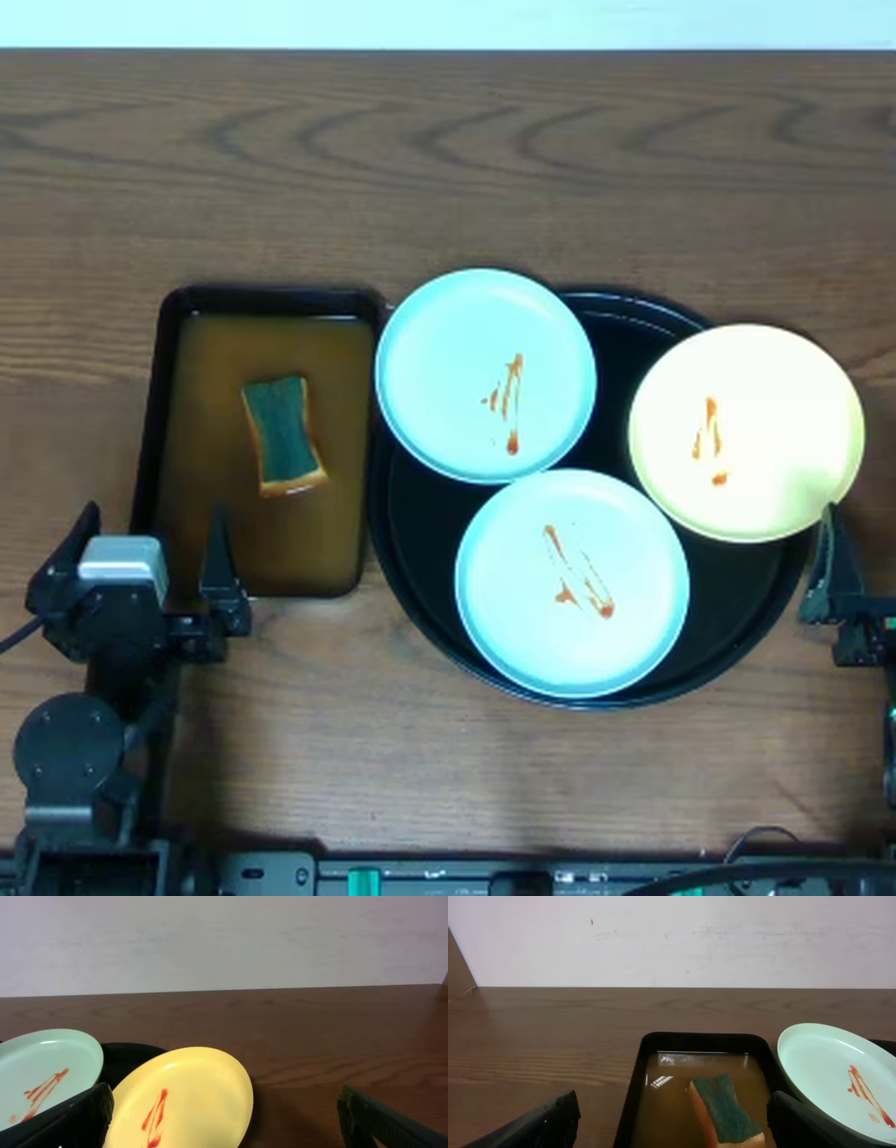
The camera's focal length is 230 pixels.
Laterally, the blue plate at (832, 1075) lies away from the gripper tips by 21.6 cm to the right.
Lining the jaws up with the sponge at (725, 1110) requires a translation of 5.3 cm to the right and 11.4 cm down.
